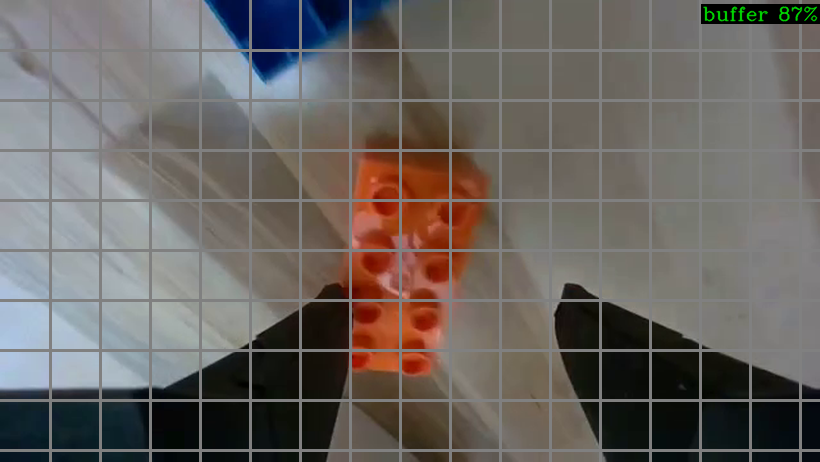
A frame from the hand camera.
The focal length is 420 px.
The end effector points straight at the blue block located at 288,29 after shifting 3.4 cm left and 6.5 cm up.
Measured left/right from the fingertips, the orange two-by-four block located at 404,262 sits 1.3 cm left.
